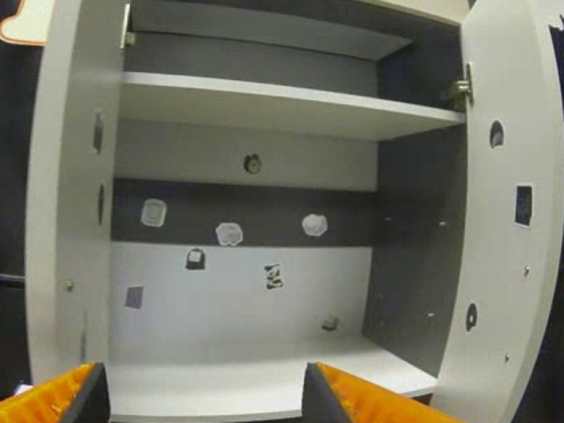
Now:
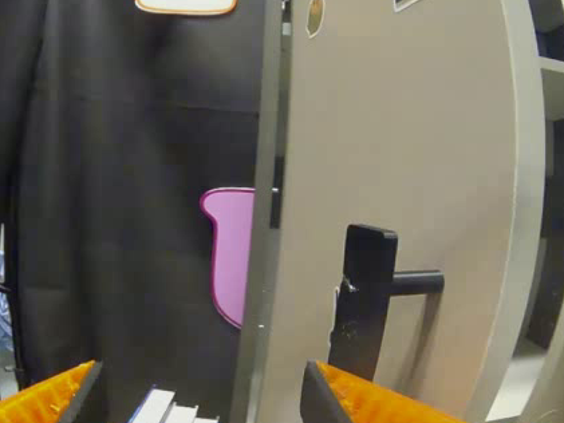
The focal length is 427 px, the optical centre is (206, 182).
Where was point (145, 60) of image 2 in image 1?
[4, 85]
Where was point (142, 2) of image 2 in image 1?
[3, 33]
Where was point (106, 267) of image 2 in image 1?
out of view
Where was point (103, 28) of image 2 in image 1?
out of view
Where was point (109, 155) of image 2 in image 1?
out of view
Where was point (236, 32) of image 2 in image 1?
hidden
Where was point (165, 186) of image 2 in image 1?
[18, 203]
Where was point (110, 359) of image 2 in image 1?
out of view
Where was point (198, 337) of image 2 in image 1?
hidden
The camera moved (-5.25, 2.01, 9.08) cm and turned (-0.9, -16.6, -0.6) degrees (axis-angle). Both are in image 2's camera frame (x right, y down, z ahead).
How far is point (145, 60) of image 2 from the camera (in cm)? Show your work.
Match in image 1: (4, 85)
Lens distortion: too large to triangulate
Depth by eye ≈ 70.5 cm
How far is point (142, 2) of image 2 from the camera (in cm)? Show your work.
Match in image 1: (3, 33)
Lens distortion: too large to triangulate
Depth by eye ≈ 68.4 cm
